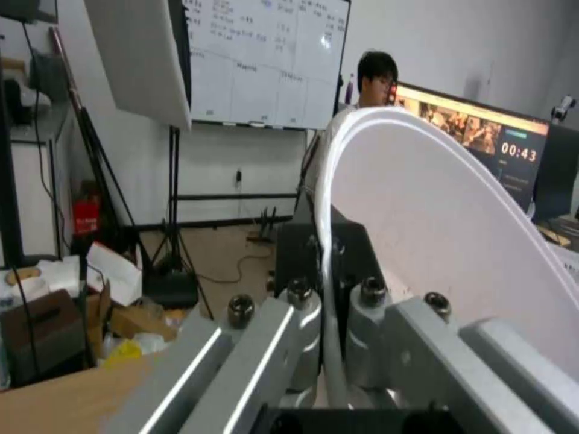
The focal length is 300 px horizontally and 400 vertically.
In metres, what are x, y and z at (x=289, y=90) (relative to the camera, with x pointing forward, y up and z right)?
(2.731, 0.900, 0.020)

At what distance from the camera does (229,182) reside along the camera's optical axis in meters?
2.896

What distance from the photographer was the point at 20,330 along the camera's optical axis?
2.242 ft

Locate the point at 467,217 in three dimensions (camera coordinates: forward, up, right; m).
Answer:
(0.231, 0.001, 0.143)

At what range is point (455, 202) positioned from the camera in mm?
230

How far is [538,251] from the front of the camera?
0.702 feet

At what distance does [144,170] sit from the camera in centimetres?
247.3

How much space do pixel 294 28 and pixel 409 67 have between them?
1.620 metres

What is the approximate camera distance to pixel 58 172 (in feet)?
4.605

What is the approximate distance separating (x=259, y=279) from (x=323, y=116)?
4.735 ft

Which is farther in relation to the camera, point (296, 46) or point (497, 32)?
point (497, 32)

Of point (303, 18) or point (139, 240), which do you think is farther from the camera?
point (303, 18)

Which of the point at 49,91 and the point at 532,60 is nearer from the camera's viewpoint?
the point at 49,91

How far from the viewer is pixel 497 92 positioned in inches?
175.51

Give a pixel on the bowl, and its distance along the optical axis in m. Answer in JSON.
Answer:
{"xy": [452, 223], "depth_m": 0.234}

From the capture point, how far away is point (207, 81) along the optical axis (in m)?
2.332

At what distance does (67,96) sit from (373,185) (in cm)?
235.7

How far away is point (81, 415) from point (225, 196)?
251.9 centimetres
